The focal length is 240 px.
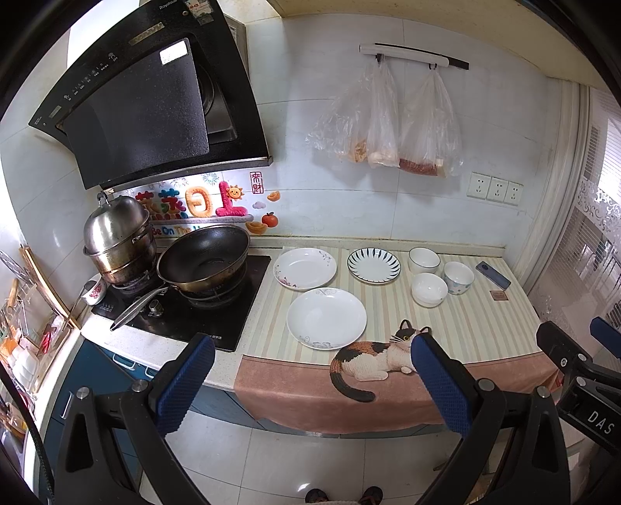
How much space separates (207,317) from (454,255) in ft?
2.988

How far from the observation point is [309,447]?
0.921 metres

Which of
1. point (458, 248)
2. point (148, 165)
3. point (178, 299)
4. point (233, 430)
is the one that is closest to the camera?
point (148, 165)

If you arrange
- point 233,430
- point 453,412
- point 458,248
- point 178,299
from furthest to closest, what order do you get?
point 233,430
point 458,248
point 178,299
point 453,412

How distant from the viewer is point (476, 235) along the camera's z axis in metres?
0.773

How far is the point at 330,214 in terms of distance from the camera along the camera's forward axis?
0.814 metres

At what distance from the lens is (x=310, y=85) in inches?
21.19

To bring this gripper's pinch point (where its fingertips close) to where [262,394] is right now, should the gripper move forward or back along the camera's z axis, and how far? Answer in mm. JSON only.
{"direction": "forward", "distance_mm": 345}

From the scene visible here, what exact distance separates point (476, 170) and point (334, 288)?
62.9cm

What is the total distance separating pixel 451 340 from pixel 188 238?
0.884m

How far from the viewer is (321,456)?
88.1 centimetres

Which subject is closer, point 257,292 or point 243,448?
point 257,292

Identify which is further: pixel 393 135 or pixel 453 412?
pixel 393 135

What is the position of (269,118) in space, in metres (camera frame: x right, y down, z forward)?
(-0.124, -0.438, 0.616)

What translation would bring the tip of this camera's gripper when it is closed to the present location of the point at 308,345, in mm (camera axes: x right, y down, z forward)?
(-5, 163, 427)

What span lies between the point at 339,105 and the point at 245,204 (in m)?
0.477

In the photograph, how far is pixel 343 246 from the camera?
0.877 m

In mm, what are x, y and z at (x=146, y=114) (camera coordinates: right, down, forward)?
(-416, -379, 404)

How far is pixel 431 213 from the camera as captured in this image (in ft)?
2.465

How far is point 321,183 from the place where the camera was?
744 millimetres

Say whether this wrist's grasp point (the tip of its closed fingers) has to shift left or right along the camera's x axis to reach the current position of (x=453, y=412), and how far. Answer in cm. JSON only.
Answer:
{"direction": "right", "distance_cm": 5.6}

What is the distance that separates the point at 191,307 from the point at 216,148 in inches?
19.18

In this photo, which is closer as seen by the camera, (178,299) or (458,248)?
(178,299)

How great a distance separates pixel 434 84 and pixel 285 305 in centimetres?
78.0

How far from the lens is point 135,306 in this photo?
46.0 cm

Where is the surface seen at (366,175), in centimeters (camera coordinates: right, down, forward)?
(17.8, -28.2, 70.5)

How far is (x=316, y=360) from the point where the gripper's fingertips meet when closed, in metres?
0.453
